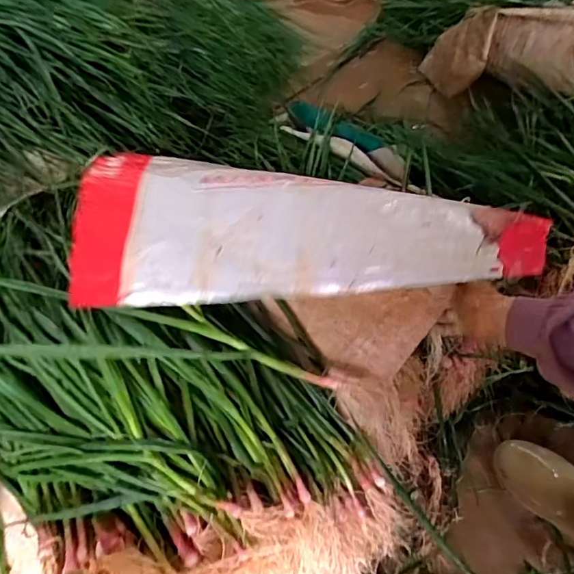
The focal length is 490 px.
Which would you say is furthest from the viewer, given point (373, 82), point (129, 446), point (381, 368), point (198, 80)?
point (373, 82)

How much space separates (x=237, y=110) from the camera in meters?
1.142

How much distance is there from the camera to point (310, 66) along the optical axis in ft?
4.465

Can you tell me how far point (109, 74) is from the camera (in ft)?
3.127

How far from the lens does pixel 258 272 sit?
0.593 m

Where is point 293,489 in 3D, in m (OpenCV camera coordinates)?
(0.008, 0.230, 0.552)

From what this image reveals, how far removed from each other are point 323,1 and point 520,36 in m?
0.664

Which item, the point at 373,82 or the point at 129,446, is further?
the point at 373,82

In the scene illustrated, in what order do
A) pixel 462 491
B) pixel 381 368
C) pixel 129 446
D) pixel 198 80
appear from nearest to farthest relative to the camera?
pixel 129 446, pixel 381 368, pixel 462 491, pixel 198 80

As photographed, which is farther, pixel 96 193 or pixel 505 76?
pixel 505 76

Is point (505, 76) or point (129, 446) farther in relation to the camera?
point (505, 76)

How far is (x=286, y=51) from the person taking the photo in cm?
134.1

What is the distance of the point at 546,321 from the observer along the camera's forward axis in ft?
1.614

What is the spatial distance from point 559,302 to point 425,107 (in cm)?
88.9

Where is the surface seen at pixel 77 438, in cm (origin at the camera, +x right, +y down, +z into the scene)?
(-22.5, 16.5, 54.4)

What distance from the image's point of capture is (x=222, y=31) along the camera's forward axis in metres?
1.145

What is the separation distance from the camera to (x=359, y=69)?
1.356 meters

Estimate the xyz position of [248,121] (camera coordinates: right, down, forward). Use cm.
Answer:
(-8.5, -37.8, 115.7)

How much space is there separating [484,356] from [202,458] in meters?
0.423

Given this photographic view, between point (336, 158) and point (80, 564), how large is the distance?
710 millimetres

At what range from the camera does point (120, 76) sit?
0.963 m

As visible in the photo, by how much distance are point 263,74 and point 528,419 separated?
3.069ft

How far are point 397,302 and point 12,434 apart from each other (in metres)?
0.479
